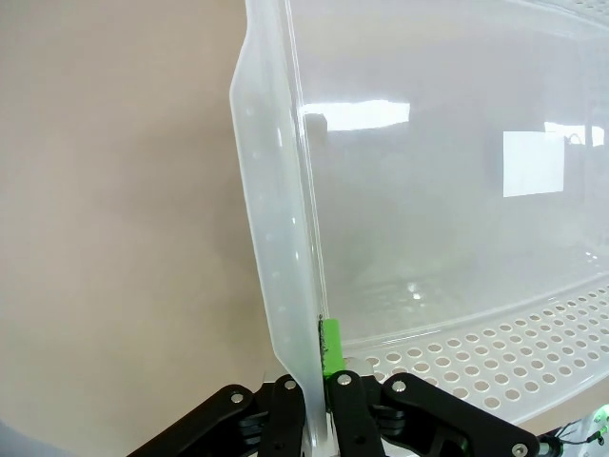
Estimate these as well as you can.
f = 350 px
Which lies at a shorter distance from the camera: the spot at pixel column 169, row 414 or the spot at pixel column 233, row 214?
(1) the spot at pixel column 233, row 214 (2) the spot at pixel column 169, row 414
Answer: (1) the spot at pixel column 233, row 214
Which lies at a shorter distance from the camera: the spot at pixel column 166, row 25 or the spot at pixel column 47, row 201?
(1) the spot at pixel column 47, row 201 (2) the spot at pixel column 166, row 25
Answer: (2) the spot at pixel column 166, row 25
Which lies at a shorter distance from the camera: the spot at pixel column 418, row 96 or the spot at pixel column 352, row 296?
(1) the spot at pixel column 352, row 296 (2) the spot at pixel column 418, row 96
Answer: (2) the spot at pixel column 418, row 96
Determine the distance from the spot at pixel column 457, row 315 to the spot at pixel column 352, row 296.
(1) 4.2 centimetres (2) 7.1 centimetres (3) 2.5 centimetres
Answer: (2) 7.1 centimetres
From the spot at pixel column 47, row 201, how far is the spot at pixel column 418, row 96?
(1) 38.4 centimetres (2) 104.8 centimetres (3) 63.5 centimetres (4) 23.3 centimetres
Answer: (4) 23.3 centimetres
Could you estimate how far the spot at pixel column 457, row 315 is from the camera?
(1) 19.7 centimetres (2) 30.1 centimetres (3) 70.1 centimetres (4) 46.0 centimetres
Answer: (1) 19.7 centimetres
